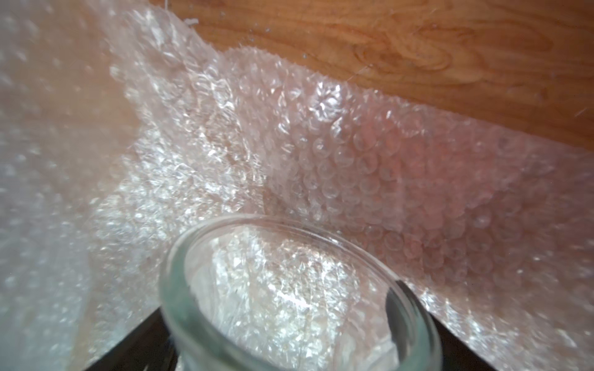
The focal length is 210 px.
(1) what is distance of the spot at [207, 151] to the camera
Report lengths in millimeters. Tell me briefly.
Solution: Depth: 134mm.
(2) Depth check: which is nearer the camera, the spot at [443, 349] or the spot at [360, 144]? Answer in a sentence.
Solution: The spot at [443, 349] is in front.
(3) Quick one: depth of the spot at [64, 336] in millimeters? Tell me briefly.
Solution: 196mm or so.
